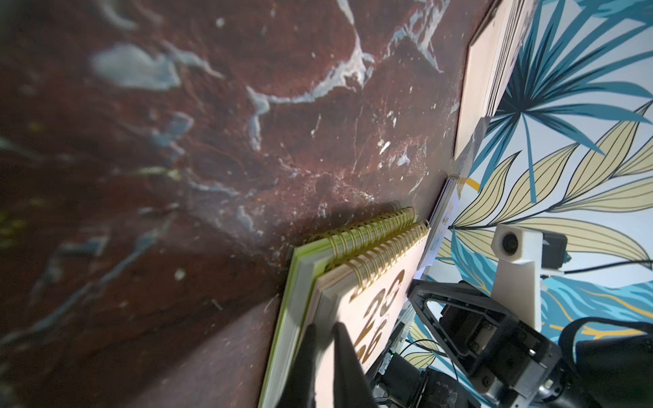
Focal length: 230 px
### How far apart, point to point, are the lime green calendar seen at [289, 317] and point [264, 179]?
6.1cm

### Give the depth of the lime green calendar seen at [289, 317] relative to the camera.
10.2cm

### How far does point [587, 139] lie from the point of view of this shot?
46.7cm

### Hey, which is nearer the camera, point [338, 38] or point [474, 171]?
point [338, 38]

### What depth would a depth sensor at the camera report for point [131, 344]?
6.1cm

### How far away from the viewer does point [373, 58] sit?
9.8cm

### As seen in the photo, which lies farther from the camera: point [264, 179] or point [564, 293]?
point [564, 293]

